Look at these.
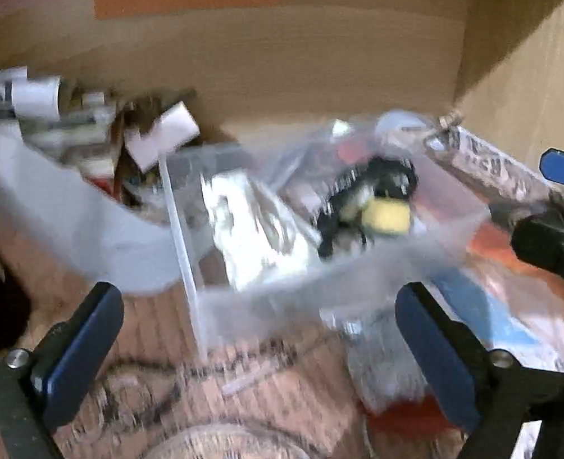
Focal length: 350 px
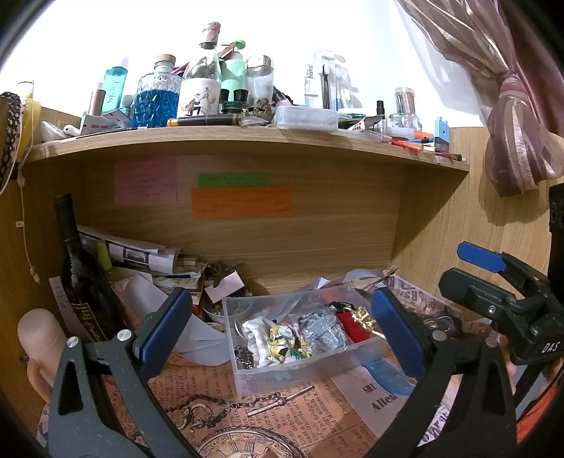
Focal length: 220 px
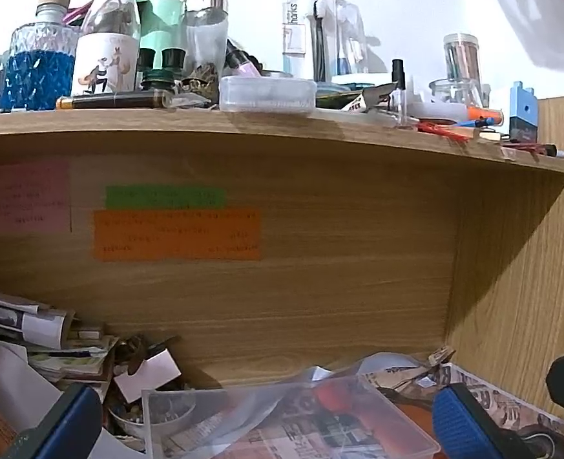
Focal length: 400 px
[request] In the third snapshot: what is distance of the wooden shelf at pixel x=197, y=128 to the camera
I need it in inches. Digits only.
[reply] 10.1
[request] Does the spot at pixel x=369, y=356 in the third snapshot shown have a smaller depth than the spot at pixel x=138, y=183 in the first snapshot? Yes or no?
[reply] No
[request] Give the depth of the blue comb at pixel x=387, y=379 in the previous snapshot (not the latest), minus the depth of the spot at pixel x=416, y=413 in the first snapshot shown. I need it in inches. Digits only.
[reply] 2.6
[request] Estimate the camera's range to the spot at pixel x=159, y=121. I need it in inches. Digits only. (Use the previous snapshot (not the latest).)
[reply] 8.0
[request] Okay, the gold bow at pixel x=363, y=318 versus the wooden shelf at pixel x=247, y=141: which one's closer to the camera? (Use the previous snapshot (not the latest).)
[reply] wooden shelf
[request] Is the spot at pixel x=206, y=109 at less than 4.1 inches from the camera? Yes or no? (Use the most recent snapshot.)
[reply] No
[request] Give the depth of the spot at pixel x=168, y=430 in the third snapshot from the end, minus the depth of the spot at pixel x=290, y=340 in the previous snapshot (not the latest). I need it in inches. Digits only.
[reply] -3.4
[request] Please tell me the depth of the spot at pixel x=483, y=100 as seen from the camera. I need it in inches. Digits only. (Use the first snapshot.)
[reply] 17.7
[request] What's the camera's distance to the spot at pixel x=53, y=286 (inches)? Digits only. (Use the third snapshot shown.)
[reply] 17.0
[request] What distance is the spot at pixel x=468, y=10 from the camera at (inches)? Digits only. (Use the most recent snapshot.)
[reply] 22.9
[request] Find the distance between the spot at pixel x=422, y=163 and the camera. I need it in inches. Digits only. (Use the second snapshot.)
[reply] 11.4
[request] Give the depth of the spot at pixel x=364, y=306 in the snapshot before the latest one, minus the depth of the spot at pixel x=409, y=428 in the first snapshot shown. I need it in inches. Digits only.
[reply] 7.2
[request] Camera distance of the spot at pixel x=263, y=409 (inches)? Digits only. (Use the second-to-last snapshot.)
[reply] 8.6
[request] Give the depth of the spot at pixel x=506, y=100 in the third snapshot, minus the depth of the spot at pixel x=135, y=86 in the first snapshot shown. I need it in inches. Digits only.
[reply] 3.6
